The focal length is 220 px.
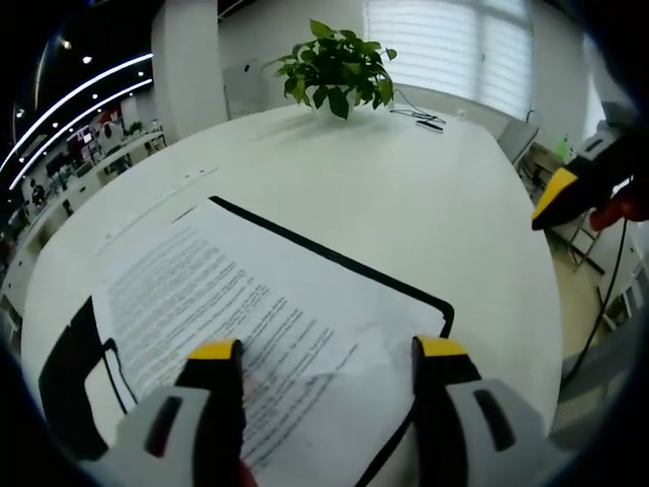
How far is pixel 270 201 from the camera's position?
258 millimetres

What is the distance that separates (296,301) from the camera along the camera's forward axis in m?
0.14

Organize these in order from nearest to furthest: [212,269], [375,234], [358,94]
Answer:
[212,269] → [375,234] → [358,94]

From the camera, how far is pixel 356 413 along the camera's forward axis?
87mm

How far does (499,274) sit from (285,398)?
0.21m

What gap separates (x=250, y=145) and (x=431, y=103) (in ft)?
6.55

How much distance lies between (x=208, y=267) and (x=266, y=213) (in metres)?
0.10

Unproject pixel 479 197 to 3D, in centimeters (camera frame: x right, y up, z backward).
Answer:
(24.1, 7.3, -27.0)

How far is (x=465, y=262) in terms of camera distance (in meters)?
0.18

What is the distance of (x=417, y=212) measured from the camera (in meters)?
0.23

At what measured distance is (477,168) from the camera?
363mm

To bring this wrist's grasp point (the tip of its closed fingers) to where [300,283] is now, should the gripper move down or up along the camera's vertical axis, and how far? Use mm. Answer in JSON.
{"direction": "up", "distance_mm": 29}

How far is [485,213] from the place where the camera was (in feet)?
0.78

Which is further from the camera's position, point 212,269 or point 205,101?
point 205,101

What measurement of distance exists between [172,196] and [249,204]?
0.18 m

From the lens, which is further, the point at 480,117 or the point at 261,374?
the point at 480,117

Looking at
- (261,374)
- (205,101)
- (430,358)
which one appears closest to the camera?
(430,358)

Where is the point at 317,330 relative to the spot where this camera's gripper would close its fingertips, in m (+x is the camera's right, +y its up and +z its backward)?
(-0.009, 0.004, -0.011)

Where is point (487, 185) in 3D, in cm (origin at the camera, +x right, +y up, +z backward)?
(30.0, 10.9, -30.6)

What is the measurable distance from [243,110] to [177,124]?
47.92 inches

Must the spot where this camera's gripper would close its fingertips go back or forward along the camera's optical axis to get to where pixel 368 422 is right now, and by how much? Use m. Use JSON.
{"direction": "back", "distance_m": 0.034}

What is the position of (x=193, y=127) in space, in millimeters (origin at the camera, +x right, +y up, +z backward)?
(-1627, 1414, -1944)

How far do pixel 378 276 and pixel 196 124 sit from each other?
9.330 feet

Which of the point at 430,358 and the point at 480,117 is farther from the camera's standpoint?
the point at 480,117

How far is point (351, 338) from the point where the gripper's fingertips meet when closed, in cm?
1.3

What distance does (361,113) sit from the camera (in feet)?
2.60

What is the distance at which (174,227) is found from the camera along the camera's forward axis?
212 mm
